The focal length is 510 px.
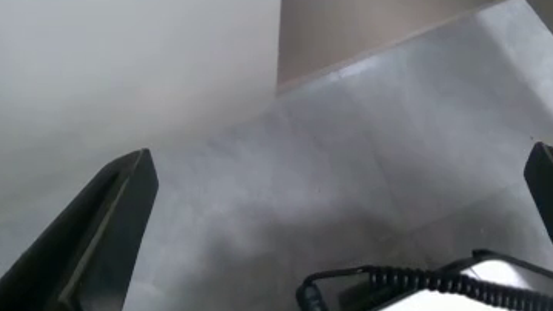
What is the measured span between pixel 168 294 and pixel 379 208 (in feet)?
1.09

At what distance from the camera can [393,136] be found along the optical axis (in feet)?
2.53

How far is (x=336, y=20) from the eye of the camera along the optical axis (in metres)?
0.68

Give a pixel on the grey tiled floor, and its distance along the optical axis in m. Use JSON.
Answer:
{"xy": [276, 213], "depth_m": 0.743}

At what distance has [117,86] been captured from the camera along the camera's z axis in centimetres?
41.7

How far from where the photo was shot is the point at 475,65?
0.79 metres

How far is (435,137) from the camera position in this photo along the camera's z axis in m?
0.77

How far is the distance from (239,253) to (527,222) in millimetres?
442

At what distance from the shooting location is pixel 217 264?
72.7 centimetres

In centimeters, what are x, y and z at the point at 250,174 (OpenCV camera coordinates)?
(-3.8, 3.0, 75.0)

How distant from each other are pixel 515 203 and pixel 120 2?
0.66m

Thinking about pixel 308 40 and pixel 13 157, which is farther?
pixel 308 40

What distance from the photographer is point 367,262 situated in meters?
0.73

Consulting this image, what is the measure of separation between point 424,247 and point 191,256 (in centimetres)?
34.4

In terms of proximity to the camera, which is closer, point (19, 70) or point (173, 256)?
point (19, 70)

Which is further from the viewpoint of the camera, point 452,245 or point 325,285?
point 452,245

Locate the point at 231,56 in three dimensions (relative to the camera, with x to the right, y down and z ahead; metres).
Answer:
(-0.039, -0.087, 0.457)

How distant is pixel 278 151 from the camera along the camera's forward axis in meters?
0.76
